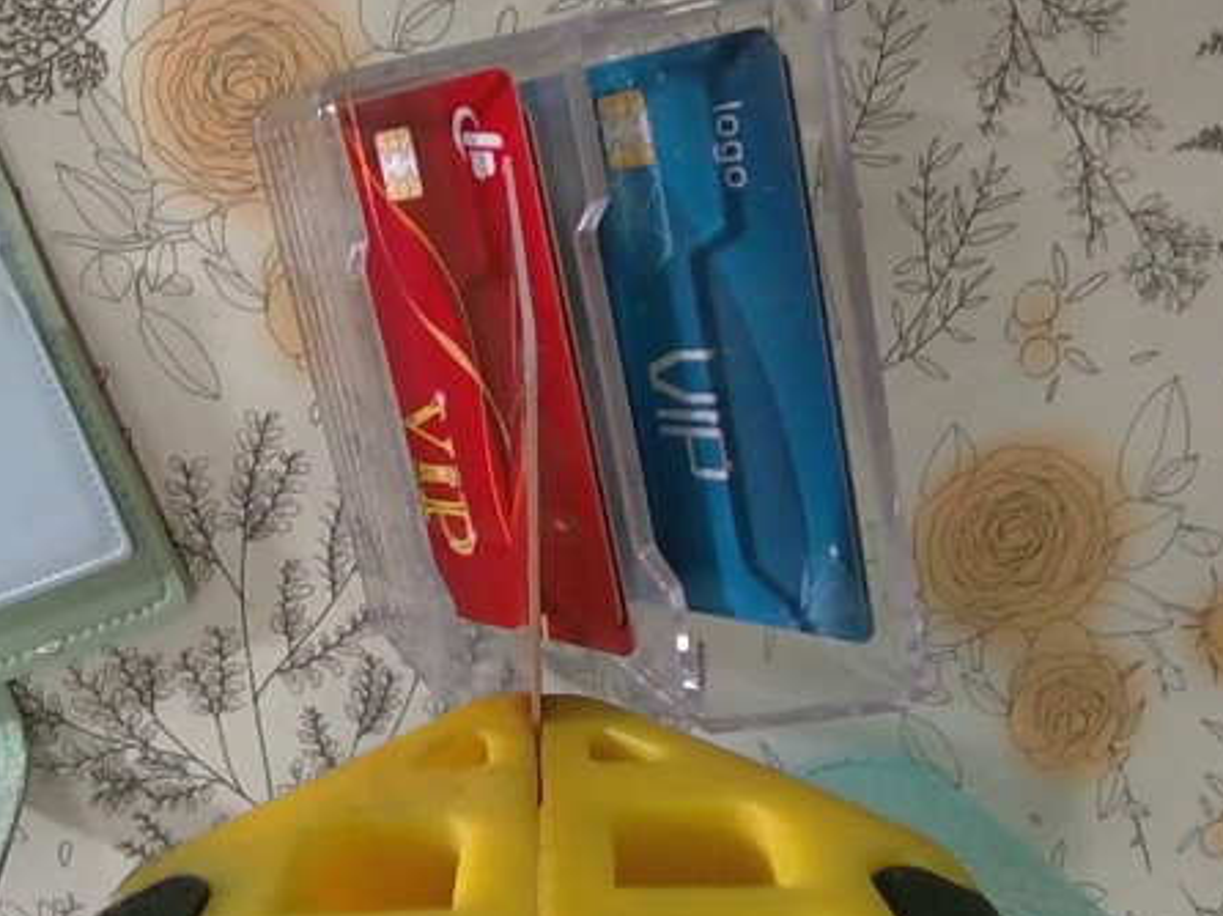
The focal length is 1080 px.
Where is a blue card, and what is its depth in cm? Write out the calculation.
Pixel: (708, 231)
Edge pixels: (676, 47), (769, 624)
Span in the image = √((769 - 676)² + (624 - 47)²) = 584 px
Actual span ≈ 8.6 cm
Depth = focal length × actual span / span in the image = 1080 × 8.6 / 584 = 15.9 cm
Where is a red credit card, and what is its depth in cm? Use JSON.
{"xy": [440, 149], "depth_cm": 15.9}
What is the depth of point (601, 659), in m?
0.170
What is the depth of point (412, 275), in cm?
17.1
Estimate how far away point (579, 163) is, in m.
0.144
